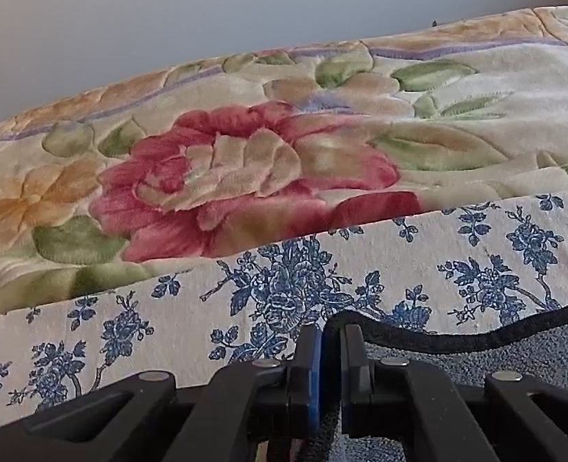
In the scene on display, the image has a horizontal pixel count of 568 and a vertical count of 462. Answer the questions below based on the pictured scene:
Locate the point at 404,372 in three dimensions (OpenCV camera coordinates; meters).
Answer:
(0.023, 0.028, 0.098)

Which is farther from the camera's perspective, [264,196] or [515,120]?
[515,120]

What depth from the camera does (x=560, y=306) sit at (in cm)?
21.7

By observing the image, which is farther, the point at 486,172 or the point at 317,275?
the point at 486,172

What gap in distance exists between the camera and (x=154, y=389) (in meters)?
0.089

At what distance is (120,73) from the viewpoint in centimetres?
137.9

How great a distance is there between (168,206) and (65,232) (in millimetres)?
90

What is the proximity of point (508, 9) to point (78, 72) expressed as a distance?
1.283m

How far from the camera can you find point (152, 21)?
1304mm

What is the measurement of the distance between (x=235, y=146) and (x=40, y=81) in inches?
46.44

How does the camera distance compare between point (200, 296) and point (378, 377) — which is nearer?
point (378, 377)

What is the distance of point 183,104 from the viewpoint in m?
0.565

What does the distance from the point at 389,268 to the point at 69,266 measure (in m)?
0.209

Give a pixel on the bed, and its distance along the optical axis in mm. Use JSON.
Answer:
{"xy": [259, 155], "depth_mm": 452}

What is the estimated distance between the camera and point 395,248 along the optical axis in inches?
10.83

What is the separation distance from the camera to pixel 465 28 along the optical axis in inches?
24.75

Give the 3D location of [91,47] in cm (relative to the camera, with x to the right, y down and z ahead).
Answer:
(-55.8, -51.2, 132.9)

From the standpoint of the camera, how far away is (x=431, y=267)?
260mm
